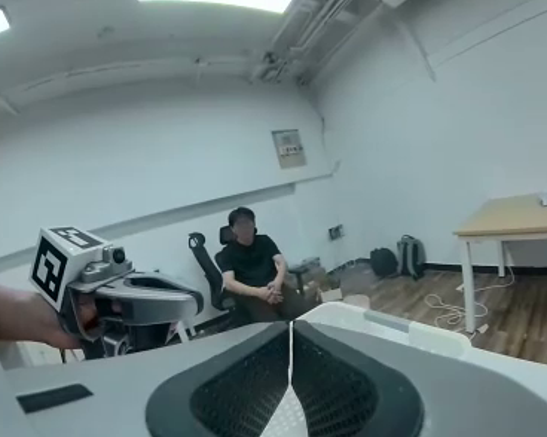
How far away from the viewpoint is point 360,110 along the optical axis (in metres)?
2.610

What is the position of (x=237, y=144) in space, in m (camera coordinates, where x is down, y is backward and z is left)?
(-0.948, -2.823, 0.477)

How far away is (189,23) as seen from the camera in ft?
6.345

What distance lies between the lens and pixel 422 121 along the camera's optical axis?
195.3cm

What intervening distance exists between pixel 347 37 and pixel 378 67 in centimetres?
57.0

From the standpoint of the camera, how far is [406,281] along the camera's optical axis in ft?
7.317

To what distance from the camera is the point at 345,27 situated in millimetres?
2220

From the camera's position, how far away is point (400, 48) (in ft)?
6.106

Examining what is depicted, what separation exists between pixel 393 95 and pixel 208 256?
2.735 meters

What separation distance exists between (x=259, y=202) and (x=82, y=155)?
2208mm

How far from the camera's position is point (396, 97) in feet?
6.977

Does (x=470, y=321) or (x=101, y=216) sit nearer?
(x=470, y=321)

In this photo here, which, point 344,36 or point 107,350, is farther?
point 344,36

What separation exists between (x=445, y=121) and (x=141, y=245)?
3461 millimetres

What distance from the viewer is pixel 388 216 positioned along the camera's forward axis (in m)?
2.666

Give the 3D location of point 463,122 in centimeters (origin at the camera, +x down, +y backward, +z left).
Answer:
(-89.7, -159.6, -175.3)

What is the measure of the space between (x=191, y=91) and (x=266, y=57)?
42.42 inches

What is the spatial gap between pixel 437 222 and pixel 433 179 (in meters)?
0.477

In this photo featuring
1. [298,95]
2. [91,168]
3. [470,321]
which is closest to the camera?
[470,321]

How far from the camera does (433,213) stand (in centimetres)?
212.1

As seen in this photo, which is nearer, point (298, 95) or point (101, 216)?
point (101, 216)

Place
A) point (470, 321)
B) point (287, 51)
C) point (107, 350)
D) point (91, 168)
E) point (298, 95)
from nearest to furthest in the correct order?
1. point (107, 350)
2. point (470, 321)
3. point (91, 168)
4. point (287, 51)
5. point (298, 95)

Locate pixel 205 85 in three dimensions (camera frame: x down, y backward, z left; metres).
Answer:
(-1.763, -2.701, 0.921)
